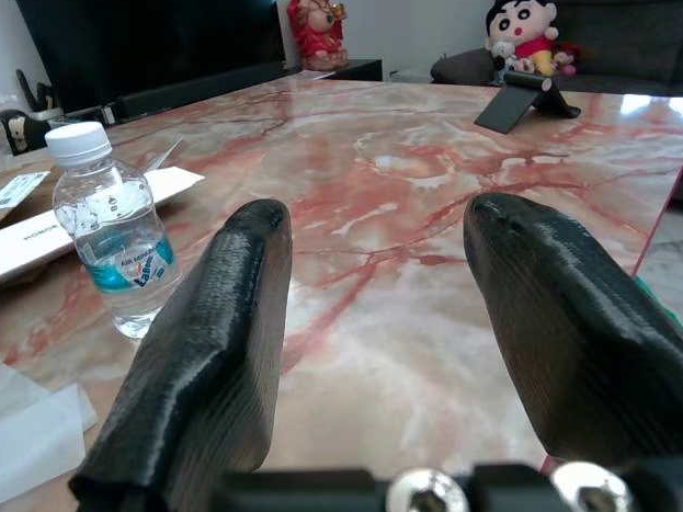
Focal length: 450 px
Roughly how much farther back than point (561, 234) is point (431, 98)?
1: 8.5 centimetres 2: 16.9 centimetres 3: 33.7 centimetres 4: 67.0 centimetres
4

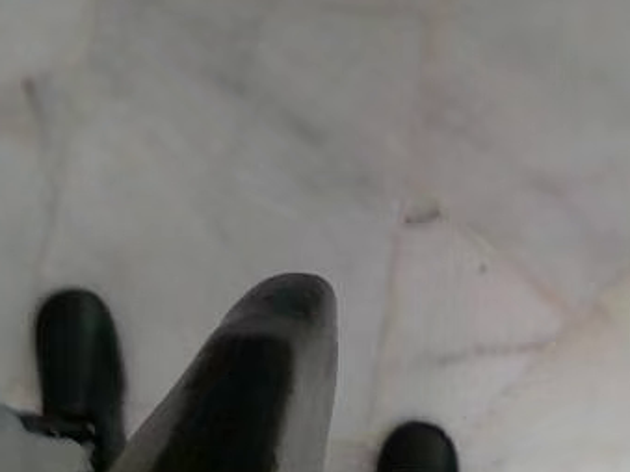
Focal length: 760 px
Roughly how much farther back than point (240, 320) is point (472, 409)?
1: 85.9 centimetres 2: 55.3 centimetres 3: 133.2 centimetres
2

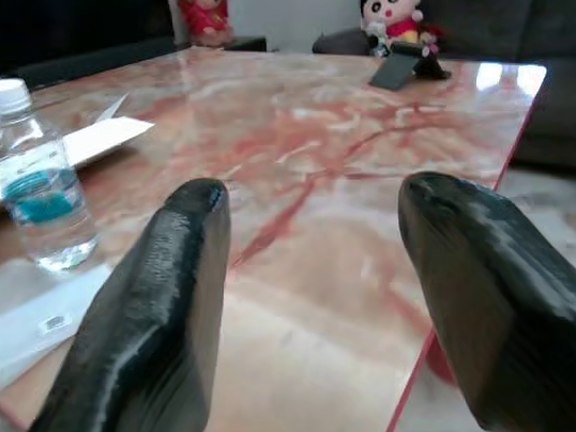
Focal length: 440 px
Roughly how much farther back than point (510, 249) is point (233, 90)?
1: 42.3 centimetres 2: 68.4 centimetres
2

